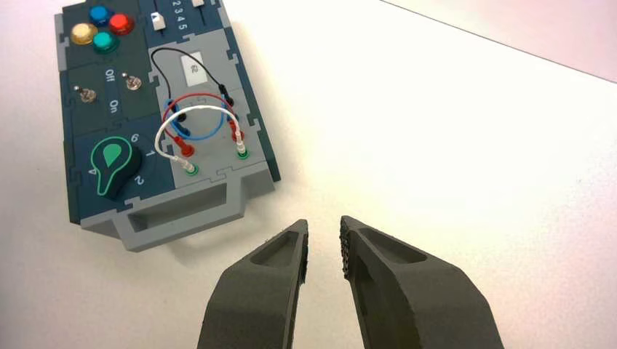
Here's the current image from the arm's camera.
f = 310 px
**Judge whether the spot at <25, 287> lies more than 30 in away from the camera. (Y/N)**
N.

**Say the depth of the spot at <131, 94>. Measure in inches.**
14.4 in.

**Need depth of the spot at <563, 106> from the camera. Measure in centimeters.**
45.4 cm.

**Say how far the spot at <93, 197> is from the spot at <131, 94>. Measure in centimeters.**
12.9 cm.

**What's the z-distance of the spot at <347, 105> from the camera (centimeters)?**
45.8 cm.

